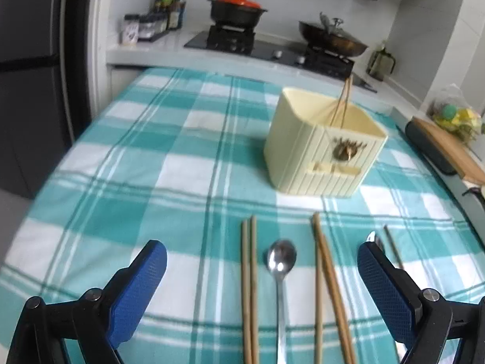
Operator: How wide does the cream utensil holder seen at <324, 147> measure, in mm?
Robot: 173 millimetres.
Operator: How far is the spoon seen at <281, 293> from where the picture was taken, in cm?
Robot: 24 centimetres.
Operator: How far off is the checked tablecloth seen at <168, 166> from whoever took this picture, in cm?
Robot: 35 centimetres.
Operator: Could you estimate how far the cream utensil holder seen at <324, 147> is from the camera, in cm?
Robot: 32 centimetres.
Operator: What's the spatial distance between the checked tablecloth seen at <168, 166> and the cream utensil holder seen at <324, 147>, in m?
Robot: 0.23 metres.
